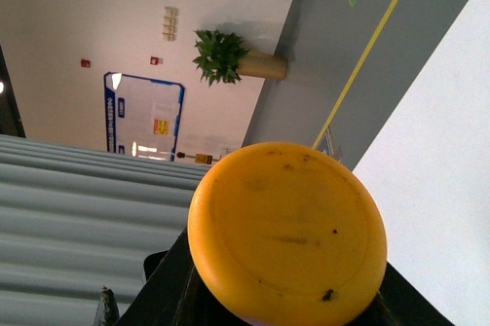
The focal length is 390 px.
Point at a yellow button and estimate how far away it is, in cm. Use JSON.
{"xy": [285, 229], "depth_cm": 6.7}
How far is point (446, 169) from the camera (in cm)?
43.3
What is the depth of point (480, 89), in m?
0.399
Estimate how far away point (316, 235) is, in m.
0.067
